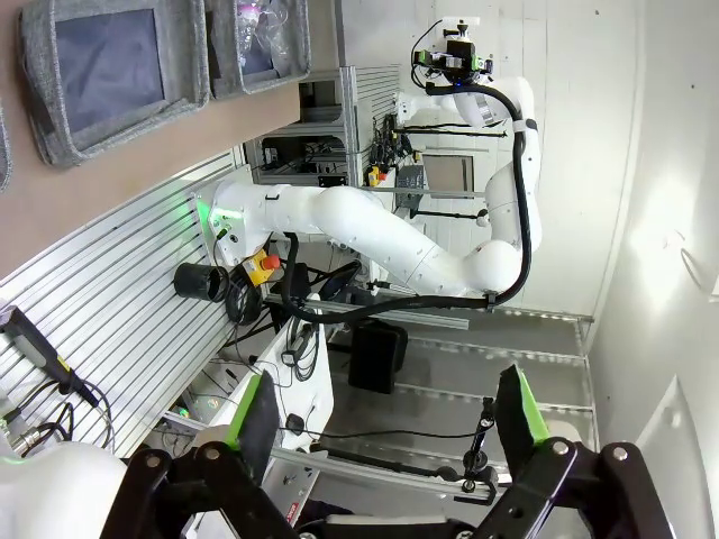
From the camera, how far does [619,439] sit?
2.359 meters

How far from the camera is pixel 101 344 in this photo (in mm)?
655

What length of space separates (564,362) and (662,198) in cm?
174.1

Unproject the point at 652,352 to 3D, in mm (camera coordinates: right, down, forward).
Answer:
(1864, 499, 2147)

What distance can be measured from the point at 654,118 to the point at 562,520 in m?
2.931

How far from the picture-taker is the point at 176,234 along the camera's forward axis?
0.834 meters

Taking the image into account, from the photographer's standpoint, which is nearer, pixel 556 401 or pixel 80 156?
pixel 80 156

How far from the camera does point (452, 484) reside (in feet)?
2.257

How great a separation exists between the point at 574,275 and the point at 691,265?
1631 millimetres

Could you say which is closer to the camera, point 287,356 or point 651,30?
point 287,356

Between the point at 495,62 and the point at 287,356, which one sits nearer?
the point at 287,356

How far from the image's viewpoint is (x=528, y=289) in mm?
3613

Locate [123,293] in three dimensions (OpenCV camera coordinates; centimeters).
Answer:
(-47.1, 3.7, 70.3)

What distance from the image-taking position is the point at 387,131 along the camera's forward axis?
2278mm

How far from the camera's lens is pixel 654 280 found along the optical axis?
226.8 centimetres

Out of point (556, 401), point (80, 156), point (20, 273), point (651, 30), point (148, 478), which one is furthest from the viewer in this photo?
point (556, 401)

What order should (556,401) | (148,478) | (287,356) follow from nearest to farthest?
(148,478), (287,356), (556,401)

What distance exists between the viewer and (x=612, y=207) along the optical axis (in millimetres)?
2960

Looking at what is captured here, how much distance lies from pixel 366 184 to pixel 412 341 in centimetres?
206.6

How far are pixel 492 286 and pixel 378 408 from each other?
8.872 ft

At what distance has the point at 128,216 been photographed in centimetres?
69.0

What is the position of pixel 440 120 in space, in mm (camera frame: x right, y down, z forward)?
(538, -1080, 2688)

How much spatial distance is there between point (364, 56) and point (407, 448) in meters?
3.232
